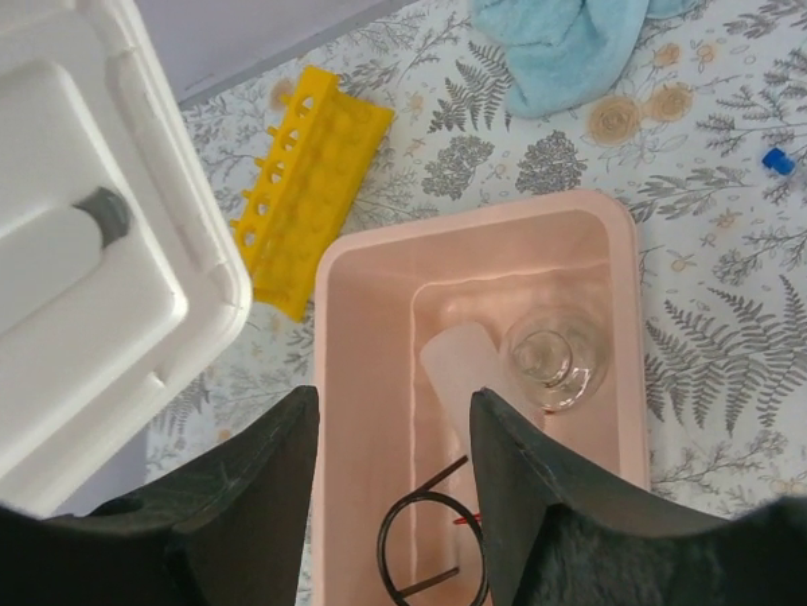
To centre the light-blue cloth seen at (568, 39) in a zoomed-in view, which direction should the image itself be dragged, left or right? Left.
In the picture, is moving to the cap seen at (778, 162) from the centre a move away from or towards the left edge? Away from.
